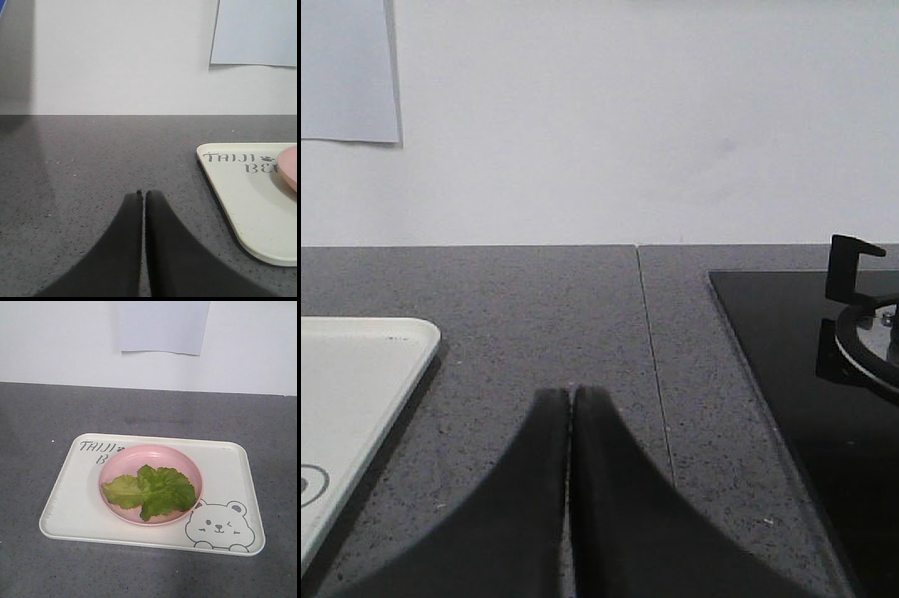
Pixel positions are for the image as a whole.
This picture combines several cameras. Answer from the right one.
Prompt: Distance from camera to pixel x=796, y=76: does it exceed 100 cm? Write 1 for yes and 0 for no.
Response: 0

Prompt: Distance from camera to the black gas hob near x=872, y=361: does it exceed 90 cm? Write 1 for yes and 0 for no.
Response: 0

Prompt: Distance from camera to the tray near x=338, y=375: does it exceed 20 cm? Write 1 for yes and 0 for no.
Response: 1

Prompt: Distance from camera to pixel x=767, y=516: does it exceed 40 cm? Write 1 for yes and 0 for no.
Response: 0

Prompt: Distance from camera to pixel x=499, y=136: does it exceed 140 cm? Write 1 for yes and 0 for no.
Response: 0

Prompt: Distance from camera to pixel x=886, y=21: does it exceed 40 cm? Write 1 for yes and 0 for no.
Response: 1

